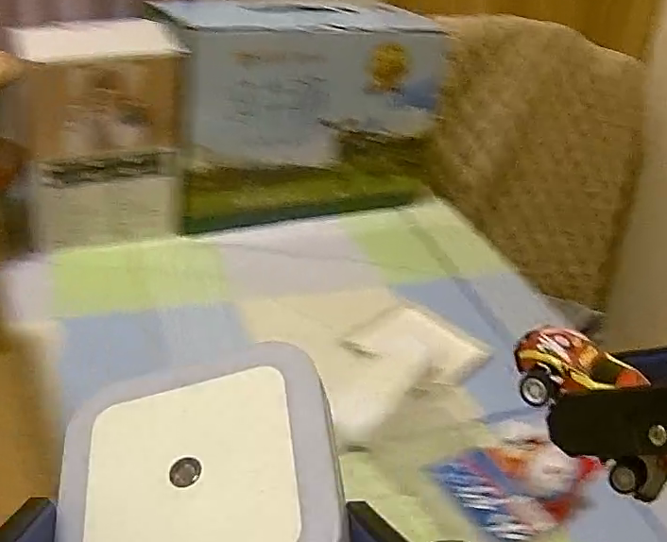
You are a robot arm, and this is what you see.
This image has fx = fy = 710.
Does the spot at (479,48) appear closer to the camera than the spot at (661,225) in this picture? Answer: Yes
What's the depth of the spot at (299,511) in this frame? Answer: ~0.126 meters
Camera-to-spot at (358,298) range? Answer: ~0.614 meters
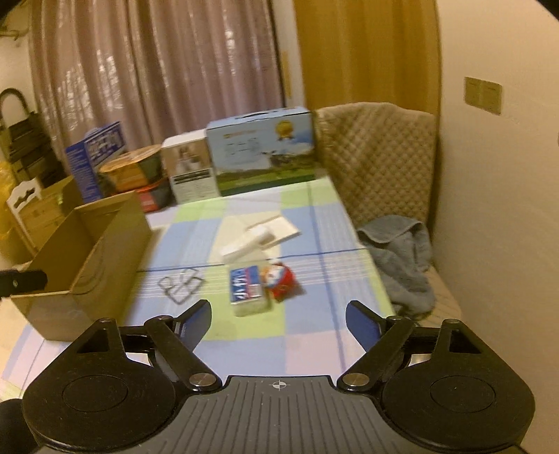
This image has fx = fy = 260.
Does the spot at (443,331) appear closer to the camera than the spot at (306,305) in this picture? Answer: Yes
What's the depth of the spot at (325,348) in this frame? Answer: ~0.334 meters
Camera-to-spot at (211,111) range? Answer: ~1.438 meters
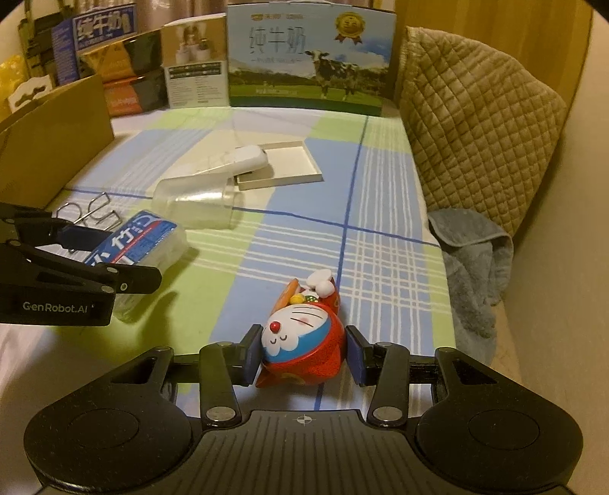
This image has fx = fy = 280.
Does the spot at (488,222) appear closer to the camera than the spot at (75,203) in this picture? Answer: No
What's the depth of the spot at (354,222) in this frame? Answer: ~0.256 meters
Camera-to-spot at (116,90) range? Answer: ~0.401 meters
